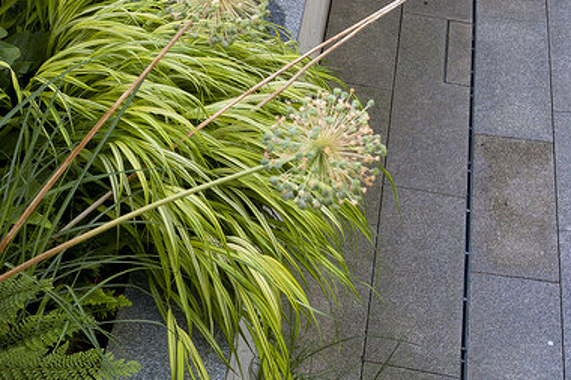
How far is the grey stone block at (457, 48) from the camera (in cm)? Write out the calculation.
Edges: (458, 19), (456, 84)
Physical span ≈ 25.2 cm
Span in the image = sqrt((458 - 456)^2 + (84 - 19)^2) = 65 px
Focal length ≈ 1220 px
Distance from the camera = focal length * physical span / span in the image = 1220 * 25.2 / 65 = 473.0 cm
